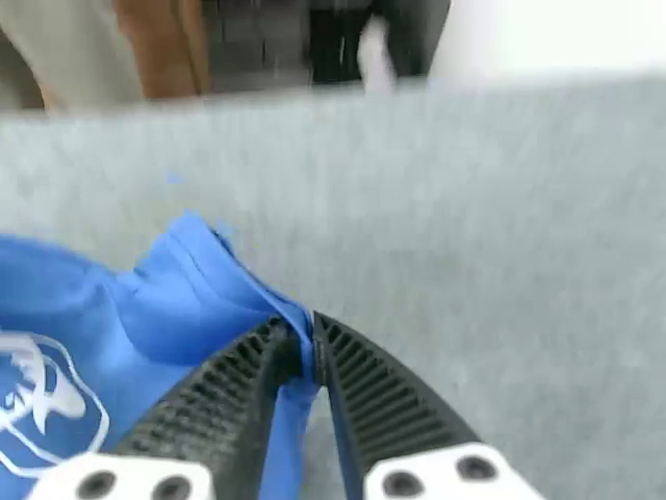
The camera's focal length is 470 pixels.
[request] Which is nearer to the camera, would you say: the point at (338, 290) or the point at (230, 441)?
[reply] point at (230, 441)
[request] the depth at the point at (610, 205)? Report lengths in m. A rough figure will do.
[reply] 0.41
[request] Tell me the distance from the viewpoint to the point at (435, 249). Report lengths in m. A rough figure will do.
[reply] 0.40
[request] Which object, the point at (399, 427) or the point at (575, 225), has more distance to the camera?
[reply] point at (575, 225)
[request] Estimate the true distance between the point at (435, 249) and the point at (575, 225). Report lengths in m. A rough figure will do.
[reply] 0.12
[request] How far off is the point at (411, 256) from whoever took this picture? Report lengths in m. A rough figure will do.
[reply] 0.39
